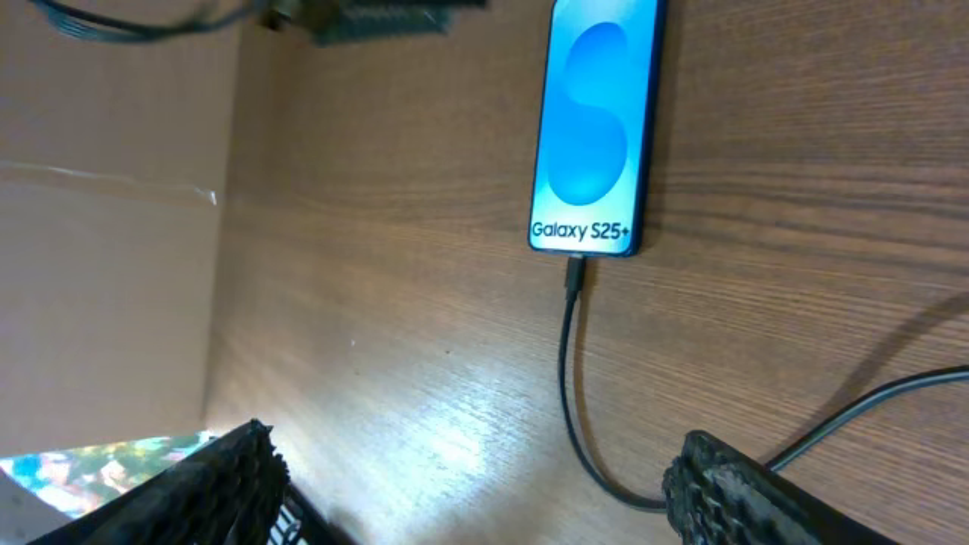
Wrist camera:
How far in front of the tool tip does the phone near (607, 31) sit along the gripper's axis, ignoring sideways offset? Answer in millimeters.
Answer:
234 mm more.
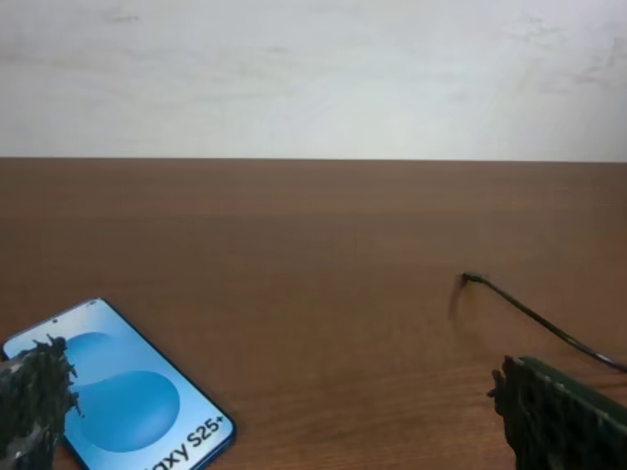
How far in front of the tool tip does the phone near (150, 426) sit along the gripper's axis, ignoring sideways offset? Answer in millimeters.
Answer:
118 mm more.
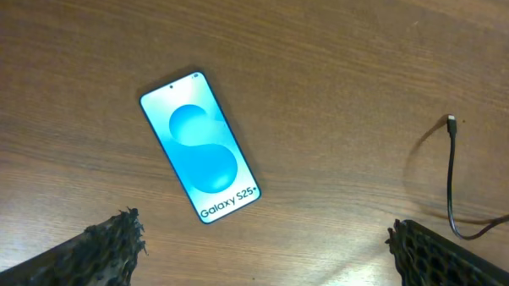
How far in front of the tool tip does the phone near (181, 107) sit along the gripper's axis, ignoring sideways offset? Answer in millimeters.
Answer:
214 mm more.
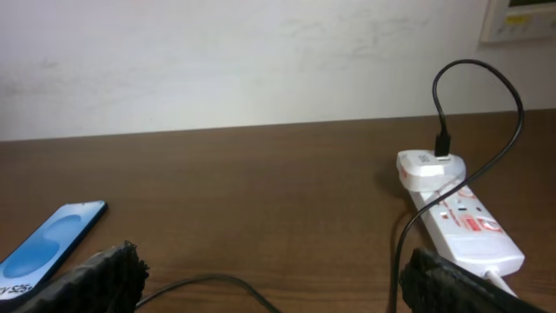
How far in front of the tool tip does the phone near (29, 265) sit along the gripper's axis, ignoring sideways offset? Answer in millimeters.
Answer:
167 mm more.
